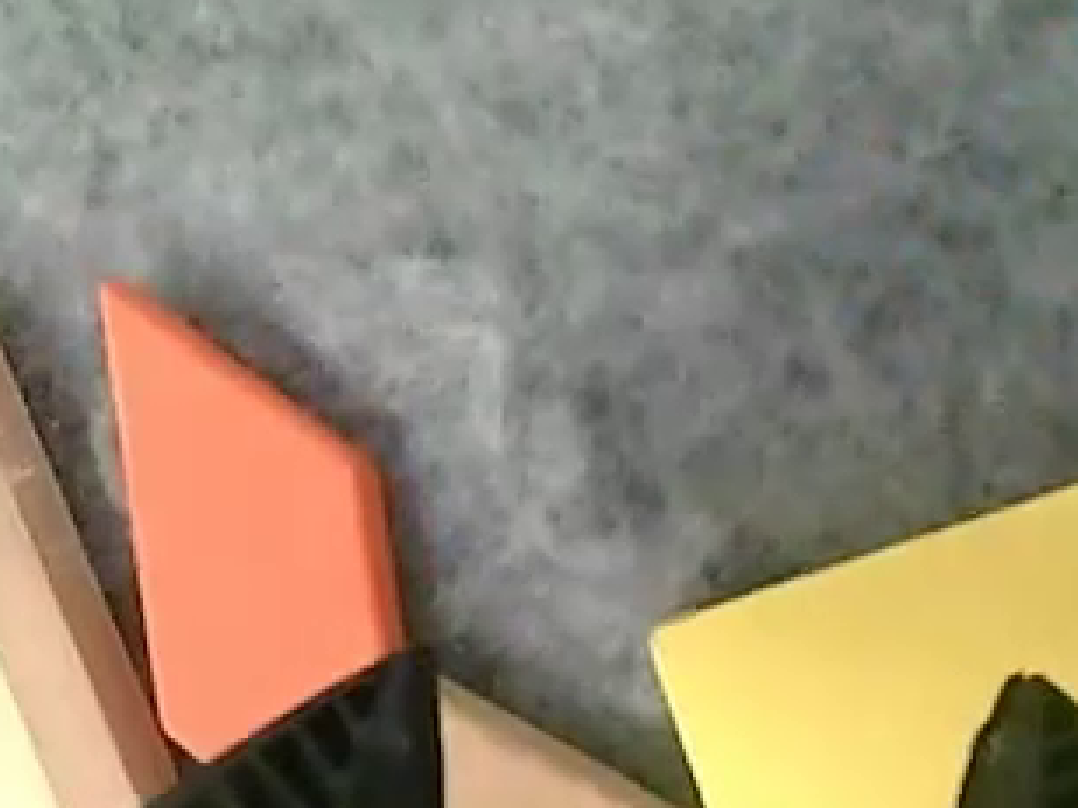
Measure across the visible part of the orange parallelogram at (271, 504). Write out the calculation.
Actual size ~ 2.9 cm
Opposite edges: (131, 525), (387, 487)
Apparent size = sqrt((387 - 131)**2 + (525 - 487)**2) = 259 px
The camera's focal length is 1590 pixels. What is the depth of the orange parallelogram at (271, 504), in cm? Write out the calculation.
Depth = focal length * actual size / apparent size = 1590 * 2.9 / 259 = 17.8 cm
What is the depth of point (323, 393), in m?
0.171
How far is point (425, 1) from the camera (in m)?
0.165
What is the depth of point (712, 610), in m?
0.154
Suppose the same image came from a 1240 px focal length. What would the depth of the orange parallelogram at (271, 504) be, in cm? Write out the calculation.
Depth = focal length * actual size / apparent size = 1240 * 2.9 / 259 = 13.9 cm
